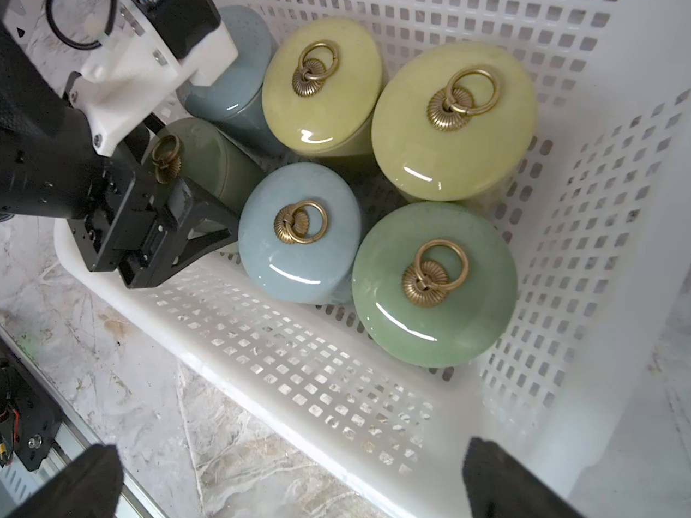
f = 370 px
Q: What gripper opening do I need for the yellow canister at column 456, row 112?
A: About 8 cm.
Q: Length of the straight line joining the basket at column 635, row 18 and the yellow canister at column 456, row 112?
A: About 9 cm.
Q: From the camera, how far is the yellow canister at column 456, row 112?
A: About 18 cm.
